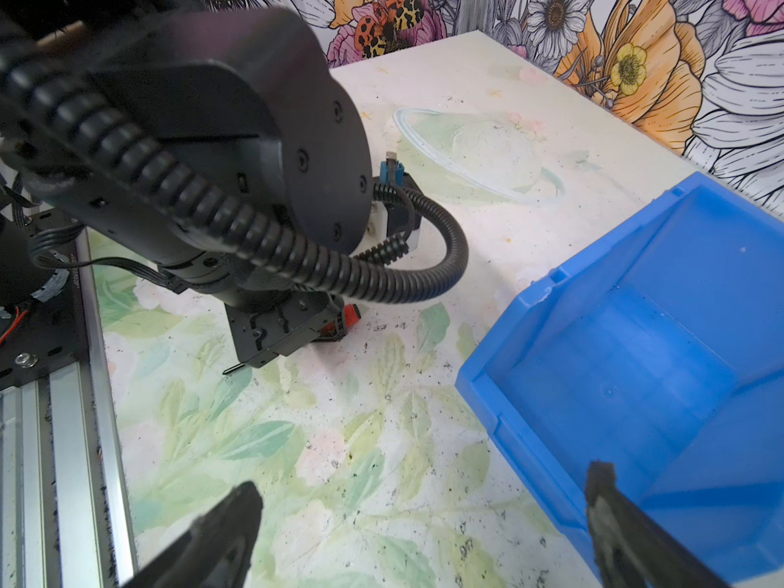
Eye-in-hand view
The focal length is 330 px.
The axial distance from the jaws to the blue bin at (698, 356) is 0.187 m.
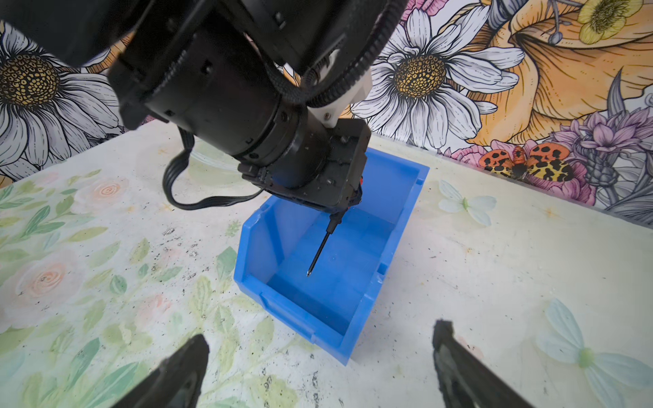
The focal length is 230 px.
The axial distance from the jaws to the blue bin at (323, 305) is 0.158 m.
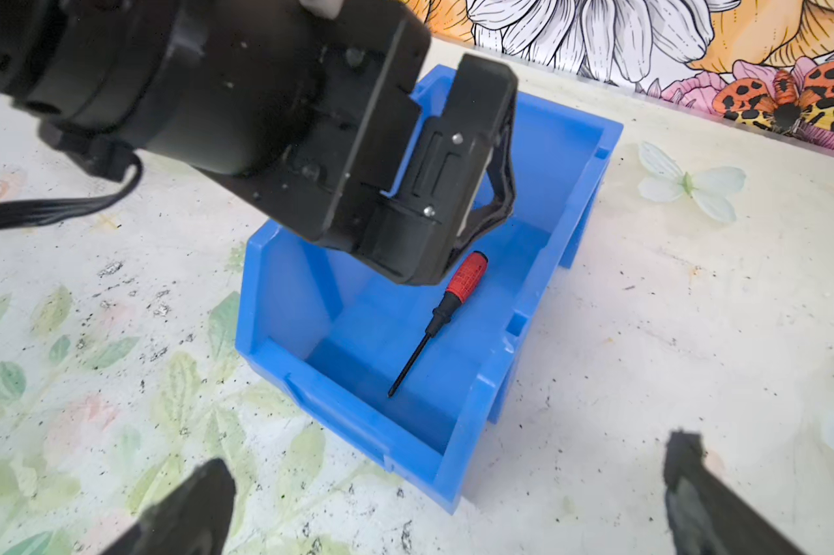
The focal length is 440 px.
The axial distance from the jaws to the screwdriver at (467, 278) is 0.221 m.
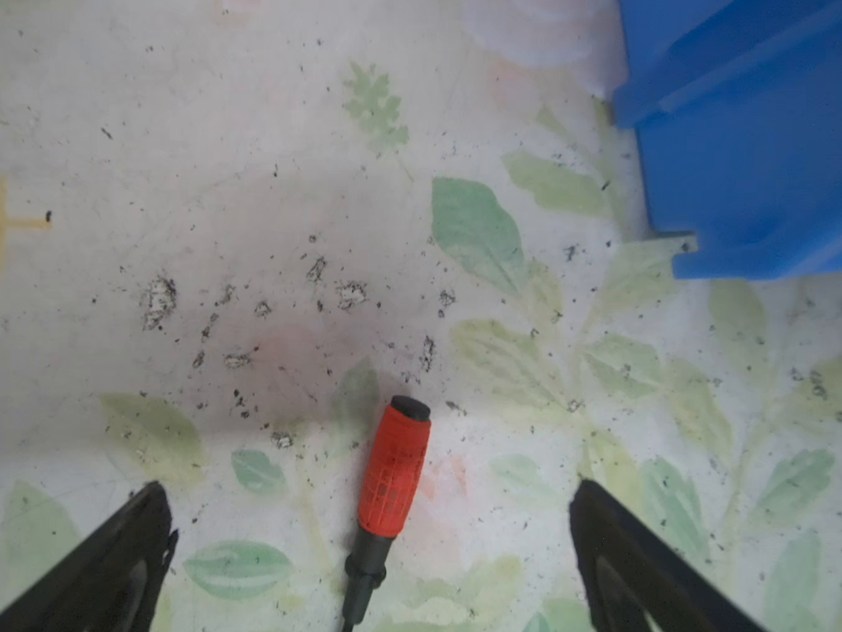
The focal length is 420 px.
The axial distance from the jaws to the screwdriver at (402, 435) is 0.043 m.
